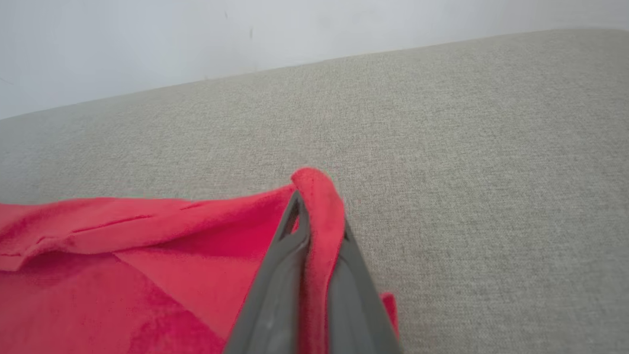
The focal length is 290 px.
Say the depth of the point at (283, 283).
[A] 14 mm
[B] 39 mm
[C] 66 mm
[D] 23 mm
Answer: C
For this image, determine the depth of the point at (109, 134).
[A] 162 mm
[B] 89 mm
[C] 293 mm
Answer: C
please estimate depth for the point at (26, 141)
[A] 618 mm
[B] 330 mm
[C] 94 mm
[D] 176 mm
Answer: B
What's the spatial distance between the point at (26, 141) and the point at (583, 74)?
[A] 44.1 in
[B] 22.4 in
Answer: B
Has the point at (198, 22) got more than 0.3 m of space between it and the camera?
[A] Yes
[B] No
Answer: A
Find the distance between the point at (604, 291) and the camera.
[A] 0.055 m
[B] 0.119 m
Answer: B
